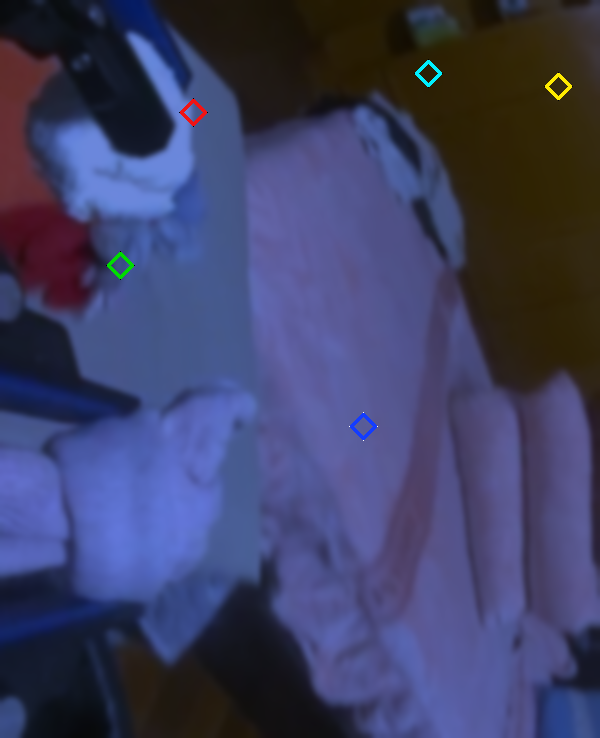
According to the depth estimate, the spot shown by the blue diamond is 98 cm from the camera.
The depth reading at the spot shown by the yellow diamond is 278 cm.
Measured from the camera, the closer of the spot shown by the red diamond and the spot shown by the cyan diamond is the spot shown by the red diamond.
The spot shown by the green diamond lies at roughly 38 cm from the camera.
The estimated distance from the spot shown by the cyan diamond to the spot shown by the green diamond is 309 cm.
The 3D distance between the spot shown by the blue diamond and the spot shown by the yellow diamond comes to 271 cm.
